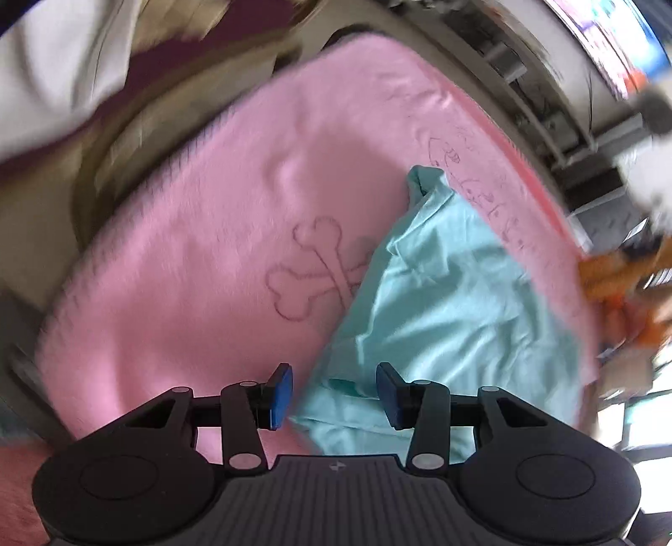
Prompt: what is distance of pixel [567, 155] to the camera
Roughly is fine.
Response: approx. 1639 mm

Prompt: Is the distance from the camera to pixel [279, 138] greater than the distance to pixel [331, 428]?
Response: yes

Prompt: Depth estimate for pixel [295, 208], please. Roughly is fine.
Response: approx. 184 mm

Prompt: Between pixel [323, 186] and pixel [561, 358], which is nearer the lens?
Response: pixel [323, 186]

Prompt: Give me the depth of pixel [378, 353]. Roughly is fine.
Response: approx. 178 mm

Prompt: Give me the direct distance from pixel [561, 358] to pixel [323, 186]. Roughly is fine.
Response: approx. 334 mm

